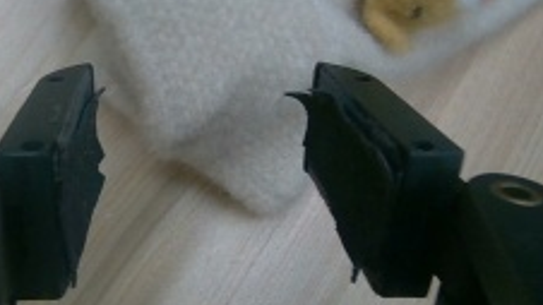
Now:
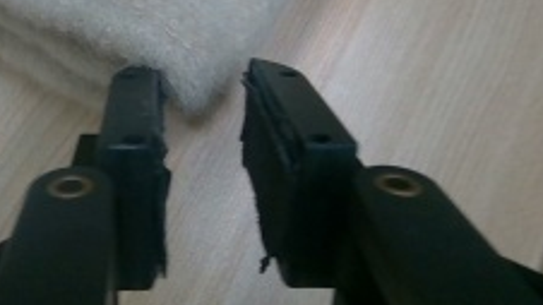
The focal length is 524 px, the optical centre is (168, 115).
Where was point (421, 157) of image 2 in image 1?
hidden
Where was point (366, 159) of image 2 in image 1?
hidden
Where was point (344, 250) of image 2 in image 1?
on the gripper
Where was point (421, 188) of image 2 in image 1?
on the gripper
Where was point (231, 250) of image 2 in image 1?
out of view
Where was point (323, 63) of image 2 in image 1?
hidden
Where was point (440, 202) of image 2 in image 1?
on the gripper
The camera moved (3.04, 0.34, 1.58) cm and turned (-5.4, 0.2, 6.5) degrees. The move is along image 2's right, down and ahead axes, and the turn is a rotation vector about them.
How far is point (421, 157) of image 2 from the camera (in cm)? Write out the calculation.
In image 1: hidden, so can't triangulate
Depth ≈ 15.4 cm
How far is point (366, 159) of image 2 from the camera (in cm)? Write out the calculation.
In image 1: hidden, so can't triangulate
Depth ≈ 15.0 cm
